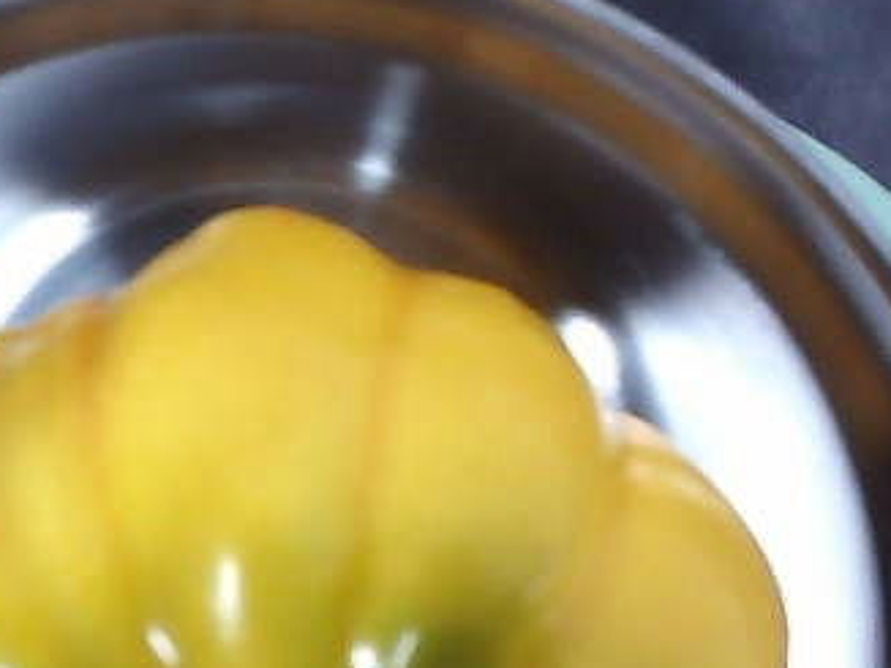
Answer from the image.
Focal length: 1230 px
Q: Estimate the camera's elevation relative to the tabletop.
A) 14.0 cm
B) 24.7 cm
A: B) 24.7 cm
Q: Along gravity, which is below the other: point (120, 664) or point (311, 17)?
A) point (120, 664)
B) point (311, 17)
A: B) point (311, 17)
